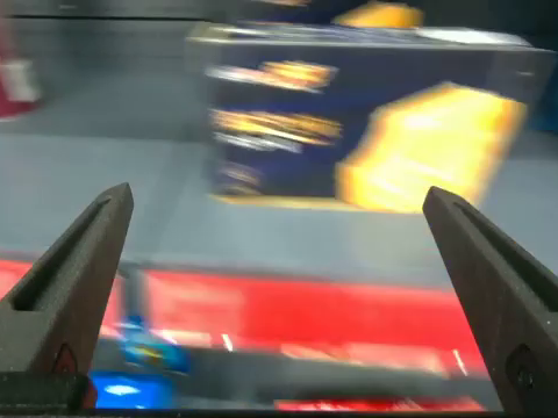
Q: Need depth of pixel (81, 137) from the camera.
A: About 32.0 cm.
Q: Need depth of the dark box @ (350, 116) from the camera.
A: About 21.4 cm.
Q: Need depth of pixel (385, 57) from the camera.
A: About 19.4 cm.
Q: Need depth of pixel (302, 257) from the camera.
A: About 21.9 cm.
